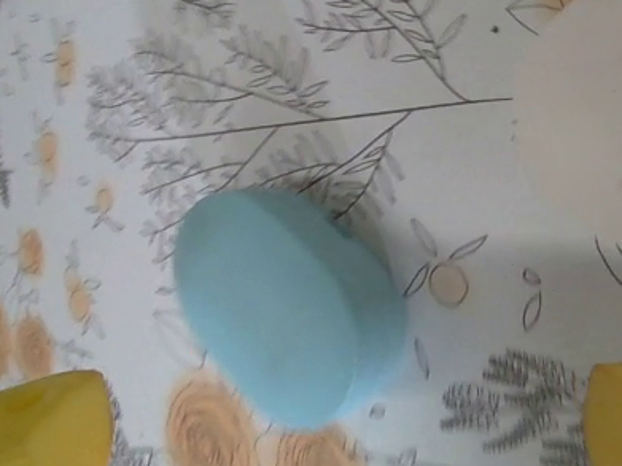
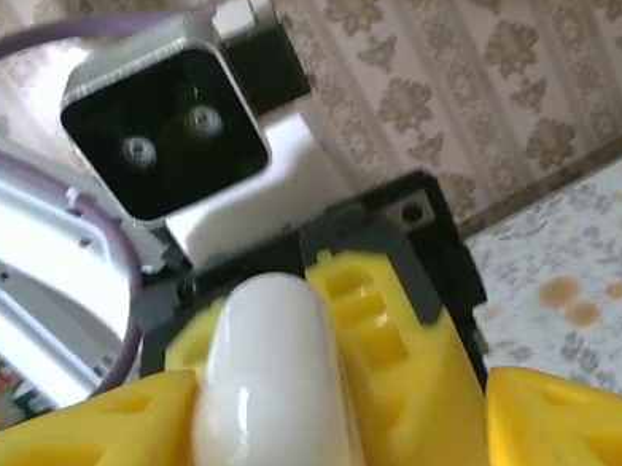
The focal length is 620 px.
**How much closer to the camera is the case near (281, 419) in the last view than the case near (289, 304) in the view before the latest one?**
52mm

